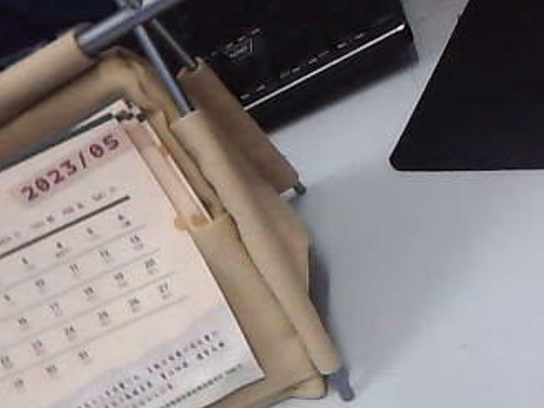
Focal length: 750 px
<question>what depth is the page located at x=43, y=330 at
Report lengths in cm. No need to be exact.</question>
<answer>Roughly 28 centimetres.</answer>
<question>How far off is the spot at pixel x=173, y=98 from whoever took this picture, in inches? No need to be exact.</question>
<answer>10 inches from the camera.</answer>
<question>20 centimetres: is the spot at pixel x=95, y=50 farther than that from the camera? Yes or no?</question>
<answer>Yes.</answer>
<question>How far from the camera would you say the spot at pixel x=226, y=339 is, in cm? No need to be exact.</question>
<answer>Looks like 28 centimetres.</answer>
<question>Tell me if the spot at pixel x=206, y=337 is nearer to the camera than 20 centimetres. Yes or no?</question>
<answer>No.</answer>
